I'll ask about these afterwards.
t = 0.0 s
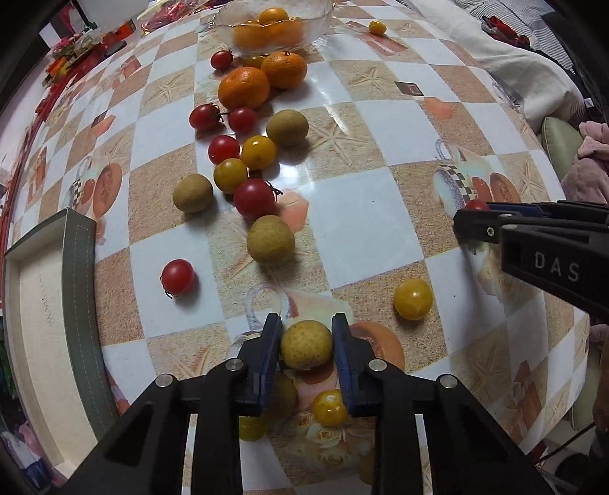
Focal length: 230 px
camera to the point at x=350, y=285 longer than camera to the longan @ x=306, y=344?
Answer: Yes
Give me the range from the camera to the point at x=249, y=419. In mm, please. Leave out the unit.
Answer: 102
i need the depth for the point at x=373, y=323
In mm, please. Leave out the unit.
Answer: 128
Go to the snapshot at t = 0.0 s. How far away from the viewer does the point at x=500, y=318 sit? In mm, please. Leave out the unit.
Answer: 128
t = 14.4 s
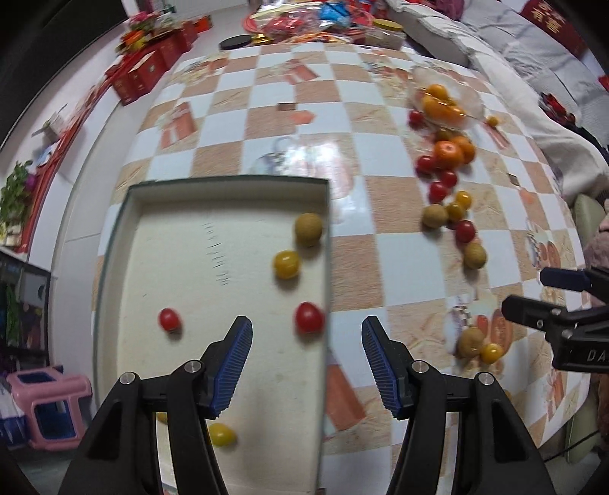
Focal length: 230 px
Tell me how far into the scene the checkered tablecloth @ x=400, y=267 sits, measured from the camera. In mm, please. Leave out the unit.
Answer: 200
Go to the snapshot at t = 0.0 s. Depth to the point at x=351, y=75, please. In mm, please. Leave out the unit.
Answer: 161
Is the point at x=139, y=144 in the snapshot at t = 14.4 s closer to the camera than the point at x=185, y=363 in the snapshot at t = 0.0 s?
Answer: No
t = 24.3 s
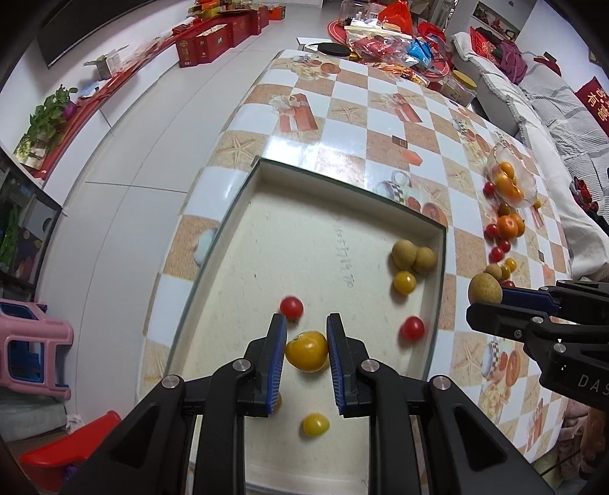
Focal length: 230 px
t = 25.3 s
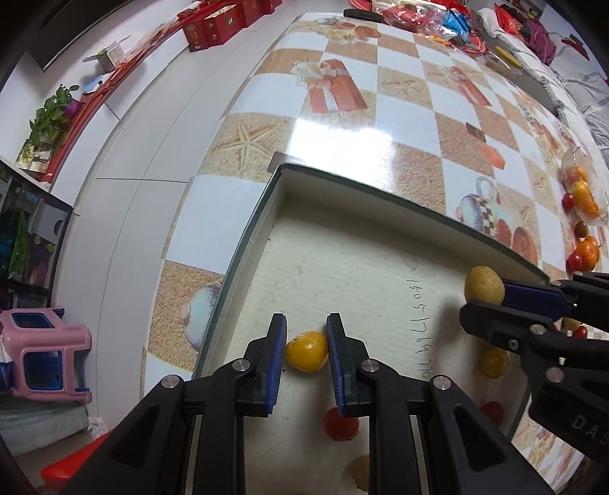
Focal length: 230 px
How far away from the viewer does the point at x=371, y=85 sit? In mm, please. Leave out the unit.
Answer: 183
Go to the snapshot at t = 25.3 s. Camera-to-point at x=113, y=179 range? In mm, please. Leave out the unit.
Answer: 822
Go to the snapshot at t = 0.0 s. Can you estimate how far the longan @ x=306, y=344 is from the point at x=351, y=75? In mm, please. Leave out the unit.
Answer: 218
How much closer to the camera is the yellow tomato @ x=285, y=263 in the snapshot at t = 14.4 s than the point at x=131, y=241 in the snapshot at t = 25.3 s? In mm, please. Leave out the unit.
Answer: 568
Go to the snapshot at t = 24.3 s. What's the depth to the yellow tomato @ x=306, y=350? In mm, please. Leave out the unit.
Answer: 106
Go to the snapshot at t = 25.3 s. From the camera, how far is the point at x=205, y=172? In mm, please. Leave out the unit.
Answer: 152
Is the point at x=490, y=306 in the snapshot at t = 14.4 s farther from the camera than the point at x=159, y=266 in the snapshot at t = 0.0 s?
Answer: Yes
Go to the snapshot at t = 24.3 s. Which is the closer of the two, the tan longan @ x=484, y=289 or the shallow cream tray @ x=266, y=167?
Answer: tan longan
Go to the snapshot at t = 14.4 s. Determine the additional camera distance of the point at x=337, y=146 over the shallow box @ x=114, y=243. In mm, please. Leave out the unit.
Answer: 66
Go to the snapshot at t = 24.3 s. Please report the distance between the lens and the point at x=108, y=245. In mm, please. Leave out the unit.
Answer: 747
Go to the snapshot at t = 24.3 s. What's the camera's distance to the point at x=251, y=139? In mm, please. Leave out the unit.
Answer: 261
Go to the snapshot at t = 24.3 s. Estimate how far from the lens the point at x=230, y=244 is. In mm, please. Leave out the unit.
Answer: 218
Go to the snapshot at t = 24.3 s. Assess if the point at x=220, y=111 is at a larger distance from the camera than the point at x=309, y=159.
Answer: Yes
